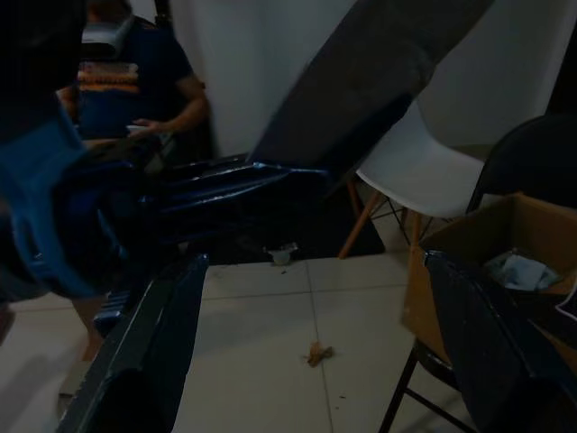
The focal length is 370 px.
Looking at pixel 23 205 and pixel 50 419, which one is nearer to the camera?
pixel 23 205

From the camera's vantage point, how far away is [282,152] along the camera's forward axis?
0.387 ft

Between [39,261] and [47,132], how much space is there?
0.133ft

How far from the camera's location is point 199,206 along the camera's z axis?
0.121 m

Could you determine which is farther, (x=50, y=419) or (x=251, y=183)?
(x=50, y=419)

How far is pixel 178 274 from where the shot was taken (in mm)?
88

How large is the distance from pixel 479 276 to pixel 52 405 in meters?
1.128

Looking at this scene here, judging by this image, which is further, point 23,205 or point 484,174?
point 484,174

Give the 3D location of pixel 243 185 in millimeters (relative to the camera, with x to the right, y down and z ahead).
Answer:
(-14, -8, 121)

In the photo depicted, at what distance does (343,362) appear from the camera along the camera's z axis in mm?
943

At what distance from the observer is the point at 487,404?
75mm

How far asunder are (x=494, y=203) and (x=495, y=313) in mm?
797

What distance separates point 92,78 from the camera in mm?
1037

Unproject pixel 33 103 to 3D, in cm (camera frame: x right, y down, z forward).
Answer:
(-7.6, -3.2, 11.1)

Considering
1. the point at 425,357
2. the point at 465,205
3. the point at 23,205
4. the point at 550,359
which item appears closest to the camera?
the point at 550,359

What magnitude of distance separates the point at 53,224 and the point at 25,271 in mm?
19

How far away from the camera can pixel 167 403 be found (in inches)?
2.93

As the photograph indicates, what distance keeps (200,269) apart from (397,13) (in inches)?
3.78

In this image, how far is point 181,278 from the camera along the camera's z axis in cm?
8.7

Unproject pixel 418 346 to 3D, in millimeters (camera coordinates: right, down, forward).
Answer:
(240, 248, 660)

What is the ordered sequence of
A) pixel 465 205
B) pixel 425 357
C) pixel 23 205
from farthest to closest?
pixel 465 205 > pixel 425 357 > pixel 23 205

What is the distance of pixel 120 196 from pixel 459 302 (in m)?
0.103

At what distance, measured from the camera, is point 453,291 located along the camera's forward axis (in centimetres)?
9.2
